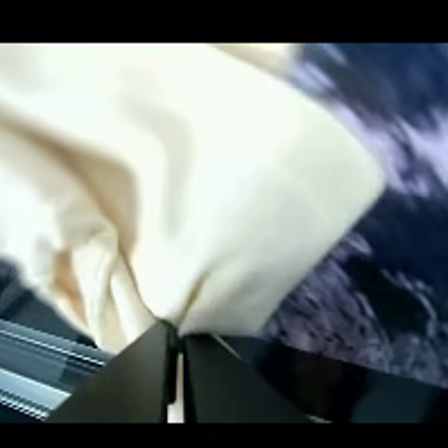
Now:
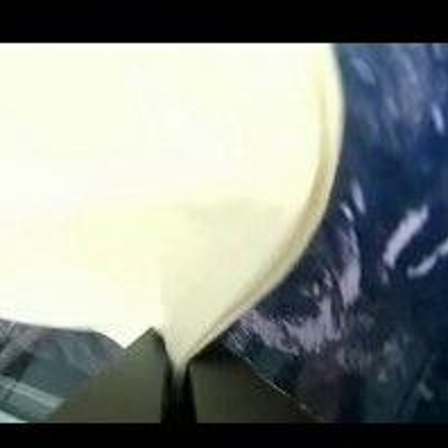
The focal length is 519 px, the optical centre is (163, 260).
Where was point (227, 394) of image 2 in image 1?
on the gripper
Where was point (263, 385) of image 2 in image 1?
on the gripper
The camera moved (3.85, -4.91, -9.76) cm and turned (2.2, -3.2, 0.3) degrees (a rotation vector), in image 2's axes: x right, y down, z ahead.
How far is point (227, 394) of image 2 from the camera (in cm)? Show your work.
Same point in image 1: it moves with the camera, so can't triangulate
Estimated depth ≈ 10.9 cm
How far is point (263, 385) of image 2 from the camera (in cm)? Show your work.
Same point in image 1: it moves with the camera, so can't triangulate
Estimated depth ≈ 11.5 cm
